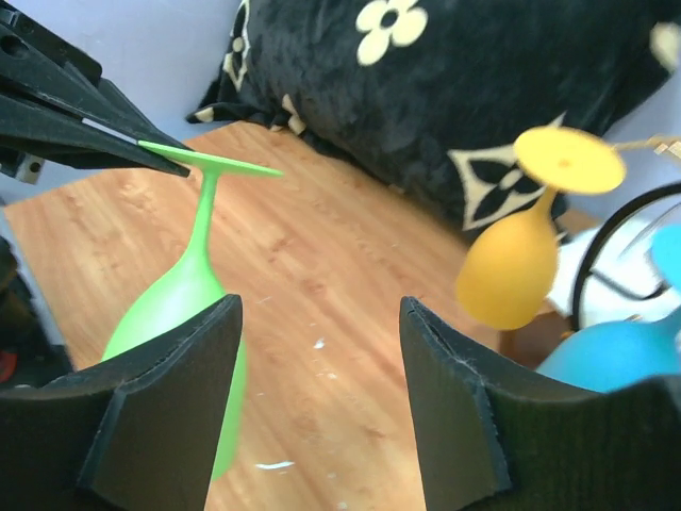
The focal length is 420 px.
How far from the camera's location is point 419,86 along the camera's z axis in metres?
0.506

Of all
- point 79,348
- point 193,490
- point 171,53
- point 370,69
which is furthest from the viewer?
point 171,53

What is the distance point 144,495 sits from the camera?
7.8 cm

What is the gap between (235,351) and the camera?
0.139 meters

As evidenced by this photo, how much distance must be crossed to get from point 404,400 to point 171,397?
0.391 metres

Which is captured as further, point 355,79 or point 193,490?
point 355,79

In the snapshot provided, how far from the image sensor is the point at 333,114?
0.605 m

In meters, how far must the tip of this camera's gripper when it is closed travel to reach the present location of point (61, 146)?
0.158

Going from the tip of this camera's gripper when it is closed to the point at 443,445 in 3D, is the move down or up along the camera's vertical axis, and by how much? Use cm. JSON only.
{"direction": "down", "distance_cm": 2.3}

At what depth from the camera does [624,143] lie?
0.602 m

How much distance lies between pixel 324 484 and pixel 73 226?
495mm

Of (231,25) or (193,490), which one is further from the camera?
(231,25)

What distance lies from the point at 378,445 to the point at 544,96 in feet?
1.380

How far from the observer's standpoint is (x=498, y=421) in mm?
61

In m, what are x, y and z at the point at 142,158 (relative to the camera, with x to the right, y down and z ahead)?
(-0.094, -0.046, 0.199)

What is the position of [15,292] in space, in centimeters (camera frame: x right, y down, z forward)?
(-38.1, 4.7, 48.4)

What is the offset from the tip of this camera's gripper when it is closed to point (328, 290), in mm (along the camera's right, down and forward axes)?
(-5, 28, 385)

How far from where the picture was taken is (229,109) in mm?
785

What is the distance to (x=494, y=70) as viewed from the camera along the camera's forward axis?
0.470 meters

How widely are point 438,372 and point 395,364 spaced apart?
1.279 ft

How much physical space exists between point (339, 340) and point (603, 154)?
31.9 cm

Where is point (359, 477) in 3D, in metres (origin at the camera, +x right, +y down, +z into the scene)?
(0.020, 0.211, 0.387)

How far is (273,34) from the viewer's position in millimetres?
635

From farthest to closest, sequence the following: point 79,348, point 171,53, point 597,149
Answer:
point 171,53 > point 79,348 > point 597,149

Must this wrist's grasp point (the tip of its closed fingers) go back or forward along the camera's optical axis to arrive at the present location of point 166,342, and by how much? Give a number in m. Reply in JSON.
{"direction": "back", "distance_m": 0.051}

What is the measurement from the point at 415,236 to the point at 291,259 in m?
0.185

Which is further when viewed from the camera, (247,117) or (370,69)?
(247,117)
